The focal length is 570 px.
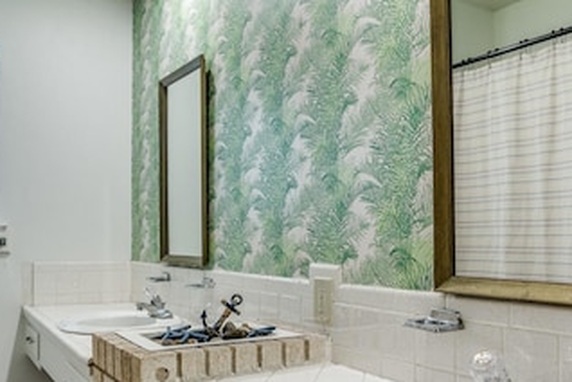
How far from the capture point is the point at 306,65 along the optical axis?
1790mm

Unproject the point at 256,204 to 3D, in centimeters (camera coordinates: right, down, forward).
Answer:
(-11, 5, 202)

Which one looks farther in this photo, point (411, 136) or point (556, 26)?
point (411, 136)

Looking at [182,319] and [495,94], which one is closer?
[495,94]

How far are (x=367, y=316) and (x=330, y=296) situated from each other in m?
0.15

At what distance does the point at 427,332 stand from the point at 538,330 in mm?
267

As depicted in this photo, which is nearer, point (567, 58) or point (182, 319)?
point (567, 58)

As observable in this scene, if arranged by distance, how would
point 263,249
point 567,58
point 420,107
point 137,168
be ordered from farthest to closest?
point 137,168
point 263,249
point 420,107
point 567,58

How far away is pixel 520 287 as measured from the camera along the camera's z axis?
44.4 inches

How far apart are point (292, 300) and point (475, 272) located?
26.9 inches

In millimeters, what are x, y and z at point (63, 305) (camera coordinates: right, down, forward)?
(-1157, 595, 2889)

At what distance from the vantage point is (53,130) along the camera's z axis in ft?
9.79

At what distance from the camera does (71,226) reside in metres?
2.99

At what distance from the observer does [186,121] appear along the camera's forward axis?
2.56m

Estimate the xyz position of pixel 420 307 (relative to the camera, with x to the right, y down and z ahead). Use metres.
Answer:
(0.31, 0.27, 1.33)

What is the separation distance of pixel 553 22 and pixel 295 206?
902 mm

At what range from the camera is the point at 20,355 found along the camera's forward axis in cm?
280

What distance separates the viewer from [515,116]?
119cm

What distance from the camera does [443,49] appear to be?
1321 millimetres

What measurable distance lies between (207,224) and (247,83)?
599 mm

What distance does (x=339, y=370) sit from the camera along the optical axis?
148 centimetres

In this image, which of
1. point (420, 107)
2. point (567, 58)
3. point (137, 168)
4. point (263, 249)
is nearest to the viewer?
point (567, 58)

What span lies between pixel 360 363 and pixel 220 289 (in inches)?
32.9
